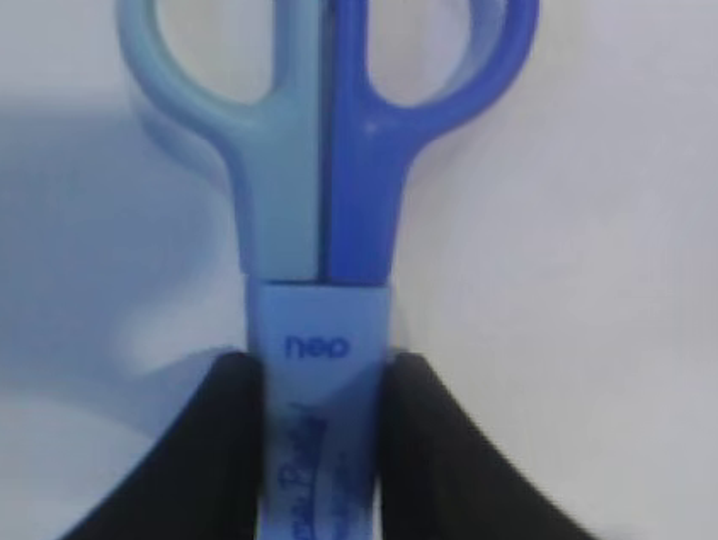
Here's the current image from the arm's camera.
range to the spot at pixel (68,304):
11.9 centimetres
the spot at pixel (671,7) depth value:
11.7 centimetres
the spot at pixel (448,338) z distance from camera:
12.6 centimetres
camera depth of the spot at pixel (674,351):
13.0 centimetres
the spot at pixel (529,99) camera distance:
11.8 centimetres
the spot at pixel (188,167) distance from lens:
11.5 centimetres
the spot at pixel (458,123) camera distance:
10.9 centimetres
